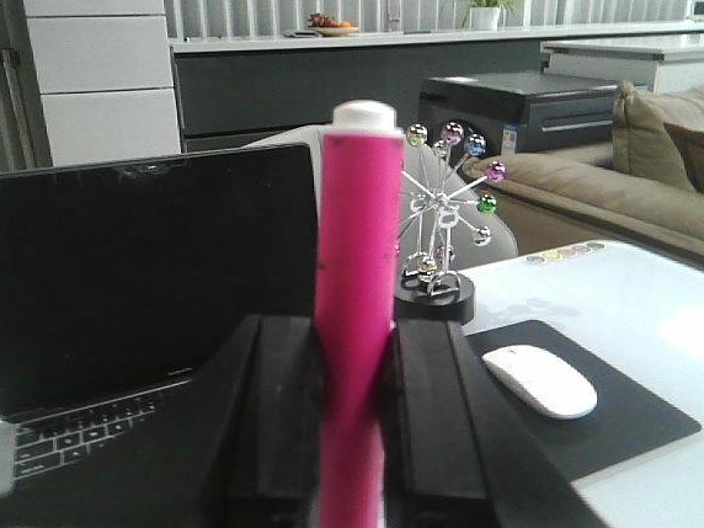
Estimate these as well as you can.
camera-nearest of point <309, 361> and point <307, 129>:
point <309, 361>
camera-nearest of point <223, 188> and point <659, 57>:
point <223, 188>
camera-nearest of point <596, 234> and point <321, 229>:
point <321, 229>
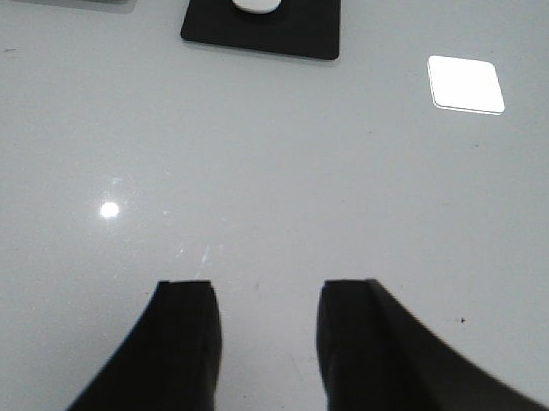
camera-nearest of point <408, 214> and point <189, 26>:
point <408, 214>
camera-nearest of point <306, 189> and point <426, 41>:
point <306, 189>
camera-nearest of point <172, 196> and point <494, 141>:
point <172, 196>
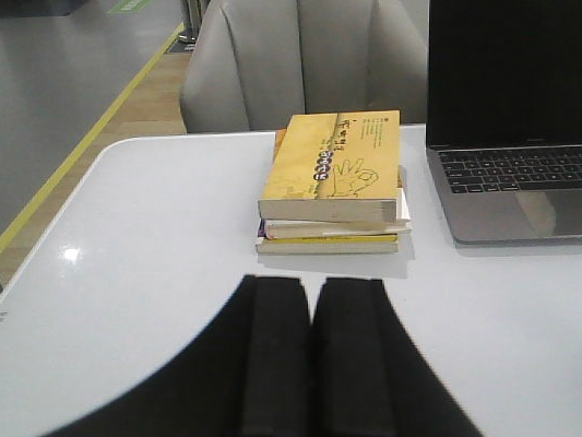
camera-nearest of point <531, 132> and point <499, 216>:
point <499, 216>
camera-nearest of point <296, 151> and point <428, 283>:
point <428, 283>
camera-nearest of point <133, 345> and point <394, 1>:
point <133, 345>
